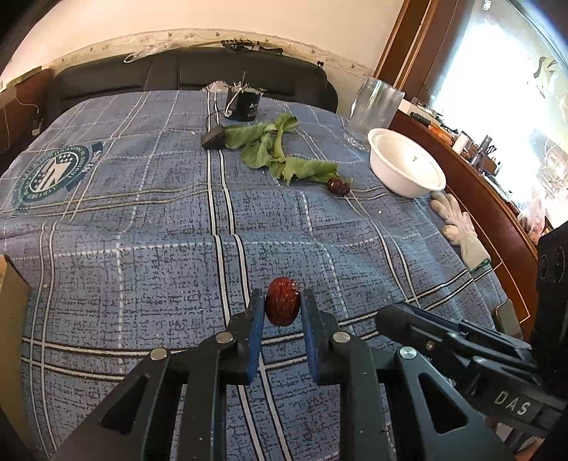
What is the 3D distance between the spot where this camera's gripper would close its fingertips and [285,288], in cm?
1.0

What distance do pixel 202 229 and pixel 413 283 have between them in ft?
0.66

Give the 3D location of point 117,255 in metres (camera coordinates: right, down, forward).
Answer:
(-0.111, 0.012, 0.116)

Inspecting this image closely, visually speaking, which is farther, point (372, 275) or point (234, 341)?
point (372, 275)

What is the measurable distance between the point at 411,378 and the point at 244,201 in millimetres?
175

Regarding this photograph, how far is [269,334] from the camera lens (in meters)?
0.13

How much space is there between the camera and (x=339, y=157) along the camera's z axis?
325 millimetres

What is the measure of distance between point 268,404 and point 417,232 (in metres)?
0.25

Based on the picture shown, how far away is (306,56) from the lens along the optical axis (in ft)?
3.31

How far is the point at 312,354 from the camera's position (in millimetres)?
74

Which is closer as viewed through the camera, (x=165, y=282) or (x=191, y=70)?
(x=165, y=282)

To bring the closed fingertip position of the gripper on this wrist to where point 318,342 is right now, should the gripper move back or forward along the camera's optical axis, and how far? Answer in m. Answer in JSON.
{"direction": "back", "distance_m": 0.053}

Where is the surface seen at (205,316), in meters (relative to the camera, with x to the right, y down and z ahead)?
(-0.048, 0.048, 0.123)

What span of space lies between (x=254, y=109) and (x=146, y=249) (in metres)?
0.31

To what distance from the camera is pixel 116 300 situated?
109 millimetres

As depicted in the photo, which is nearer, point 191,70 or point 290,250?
point 290,250

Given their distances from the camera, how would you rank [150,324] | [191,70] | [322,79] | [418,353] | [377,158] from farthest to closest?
1. [322,79]
2. [191,70]
3. [377,158]
4. [150,324]
5. [418,353]

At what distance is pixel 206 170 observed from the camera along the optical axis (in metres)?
0.22

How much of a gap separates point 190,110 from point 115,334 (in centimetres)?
37.4

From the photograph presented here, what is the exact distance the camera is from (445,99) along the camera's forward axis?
73.2 centimetres

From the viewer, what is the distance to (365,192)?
10.77 inches

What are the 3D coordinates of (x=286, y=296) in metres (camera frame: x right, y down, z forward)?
(0.002, 0.033, 0.119)

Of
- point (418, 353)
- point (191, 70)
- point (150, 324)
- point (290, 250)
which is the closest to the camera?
point (418, 353)

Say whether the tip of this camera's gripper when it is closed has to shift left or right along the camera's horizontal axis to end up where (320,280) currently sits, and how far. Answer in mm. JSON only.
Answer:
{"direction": "right", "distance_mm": 29}

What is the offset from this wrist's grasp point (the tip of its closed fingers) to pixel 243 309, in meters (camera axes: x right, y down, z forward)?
(-0.025, 0.010, 0.003)

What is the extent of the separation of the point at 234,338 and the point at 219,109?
0.40m

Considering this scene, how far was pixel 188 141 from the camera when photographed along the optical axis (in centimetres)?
24.7
